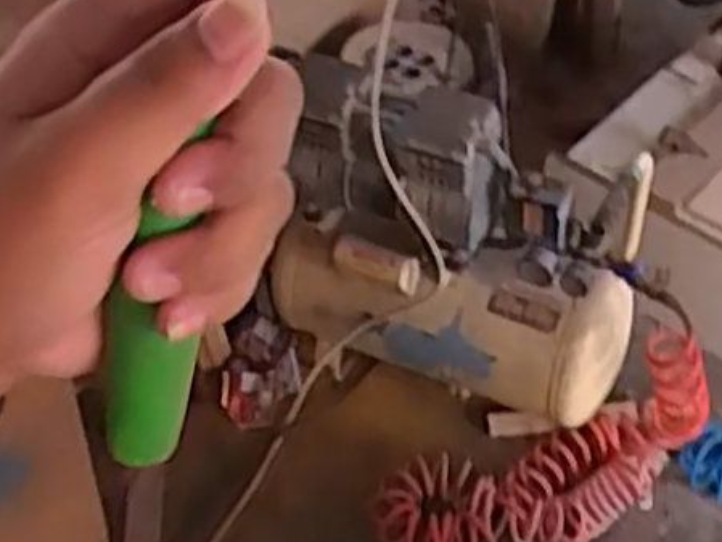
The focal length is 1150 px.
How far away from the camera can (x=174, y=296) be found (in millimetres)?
282

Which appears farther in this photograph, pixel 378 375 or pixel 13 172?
pixel 378 375

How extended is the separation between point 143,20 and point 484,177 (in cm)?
119.1

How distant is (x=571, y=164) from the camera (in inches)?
72.23

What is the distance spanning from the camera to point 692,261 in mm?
1695

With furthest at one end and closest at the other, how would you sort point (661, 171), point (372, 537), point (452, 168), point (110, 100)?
point (661, 171), point (372, 537), point (452, 168), point (110, 100)

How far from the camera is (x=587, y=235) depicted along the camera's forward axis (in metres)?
1.441

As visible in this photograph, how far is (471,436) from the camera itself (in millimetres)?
1676

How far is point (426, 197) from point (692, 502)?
23.81 inches

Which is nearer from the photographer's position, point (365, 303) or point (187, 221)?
point (187, 221)

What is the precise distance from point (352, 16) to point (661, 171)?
2.389 ft

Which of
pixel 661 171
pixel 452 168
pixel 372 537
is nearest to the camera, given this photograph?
pixel 452 168

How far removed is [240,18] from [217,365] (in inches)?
60.00

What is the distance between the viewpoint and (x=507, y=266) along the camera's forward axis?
5.012 feet

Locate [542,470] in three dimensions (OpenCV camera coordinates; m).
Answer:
(0.255, 0.280, 1.611)

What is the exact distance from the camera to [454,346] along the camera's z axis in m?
1.593

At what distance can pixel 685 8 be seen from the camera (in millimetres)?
2015

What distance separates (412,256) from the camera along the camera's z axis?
1555 mm

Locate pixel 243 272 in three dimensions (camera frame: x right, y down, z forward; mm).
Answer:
(-29, 0, 284)

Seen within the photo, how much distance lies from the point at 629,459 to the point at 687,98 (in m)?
0.719

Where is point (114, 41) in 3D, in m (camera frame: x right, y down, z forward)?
(-0.057, -0.053, 0.266)

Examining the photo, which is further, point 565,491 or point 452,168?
point 565,491

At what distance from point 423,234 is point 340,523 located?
0.418 m
